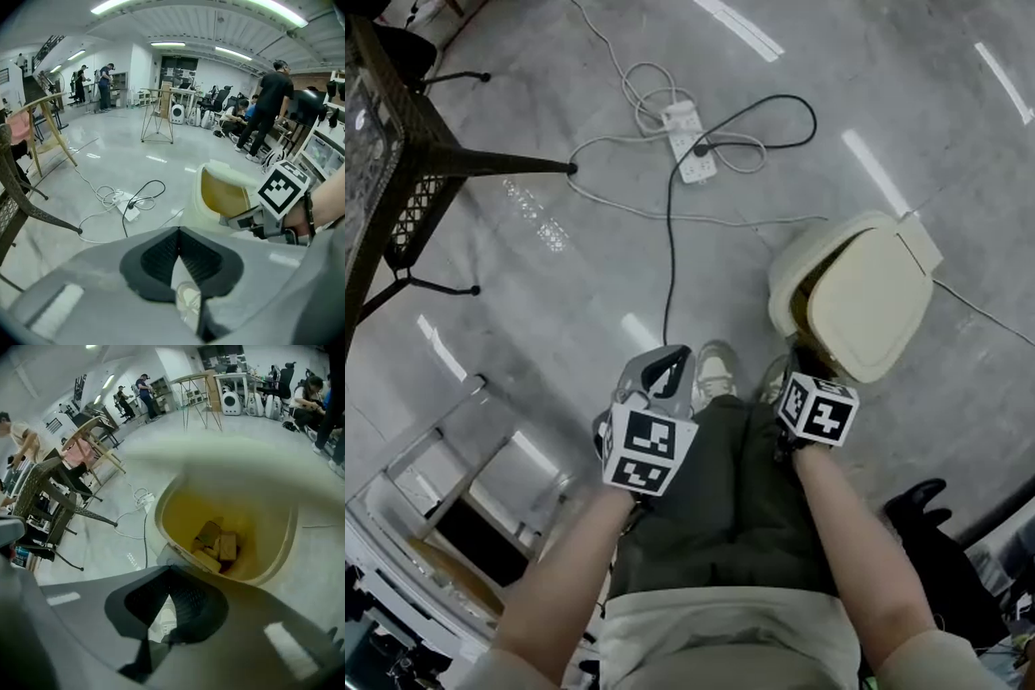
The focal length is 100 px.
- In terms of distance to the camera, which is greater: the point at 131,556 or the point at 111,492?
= point at 111,492
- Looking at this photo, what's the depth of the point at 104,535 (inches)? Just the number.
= 29.1
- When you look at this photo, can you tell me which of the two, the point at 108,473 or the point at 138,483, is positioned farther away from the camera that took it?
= point at 108,473
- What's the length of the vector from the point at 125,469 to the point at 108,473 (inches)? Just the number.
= 17.1
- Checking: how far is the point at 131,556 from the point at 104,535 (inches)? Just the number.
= 14.2
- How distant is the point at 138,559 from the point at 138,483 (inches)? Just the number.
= 26.4
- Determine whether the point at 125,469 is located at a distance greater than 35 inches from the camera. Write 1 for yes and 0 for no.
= 1
